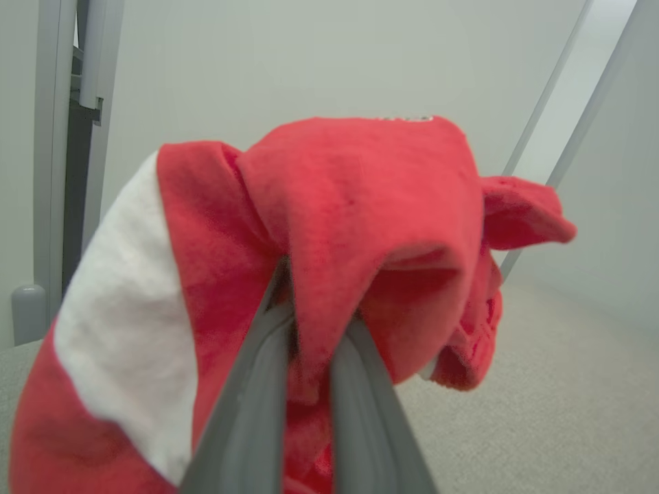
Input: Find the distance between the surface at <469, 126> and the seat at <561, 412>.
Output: 685 millimeters
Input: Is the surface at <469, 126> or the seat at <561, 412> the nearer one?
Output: The seat at <561, 412>
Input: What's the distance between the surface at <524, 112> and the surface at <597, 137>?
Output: 200 millimeters
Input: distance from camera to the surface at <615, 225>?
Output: 833 millimeters
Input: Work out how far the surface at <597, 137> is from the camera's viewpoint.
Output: 862 millimeters
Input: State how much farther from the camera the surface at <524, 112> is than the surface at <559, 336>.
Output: 413 millimeters
